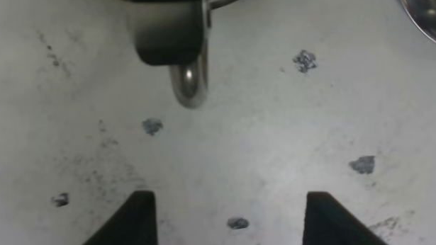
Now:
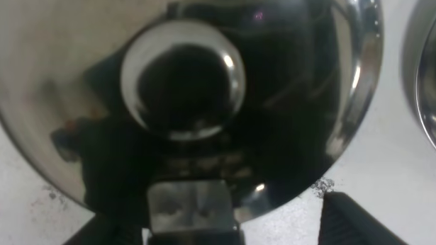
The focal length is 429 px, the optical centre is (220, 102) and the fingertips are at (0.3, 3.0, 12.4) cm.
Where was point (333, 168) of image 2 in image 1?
[311, 33]
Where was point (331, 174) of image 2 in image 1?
[311, 45]
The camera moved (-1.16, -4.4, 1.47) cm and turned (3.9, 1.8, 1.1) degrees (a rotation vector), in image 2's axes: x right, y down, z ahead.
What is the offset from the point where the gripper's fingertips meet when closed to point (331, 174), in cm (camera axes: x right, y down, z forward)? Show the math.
Same point in image 1: (311, 45)
Lens distortion: small
Corrected for the turn = (311, 45) rotated by (-3.9, -1.8, -1.1) degrees = (296, 73)
Disparity in y = 73 - 174 = -101 px
Pixels from centre = 73 - 102 = -29 px
Depth = (focal length * move down - pixels from centre * move ahead) / disparity = (429 * (-4.4) - (-29) * 1.47) / (-101) = (-1887.6 - (-42.63)) / (-101) = -1844.97 / (-101) = 18.3 cm
Right of the camera = (x - centre x) * depth / focal length = (331 - 220) * 18.3 / 429 = 4.7 cm
Down from the camera = (y - centre y) * depth / focal length = (174 - 102) * 18.3 / 429 = 3.1 cm
Offset = (right, down, depth) - fingertips = (4.7, 3.1, 18.3) - (0.3, 3.0, 12.4) = (4.4, 0.1, 5.9) cm
Between the fingers? no
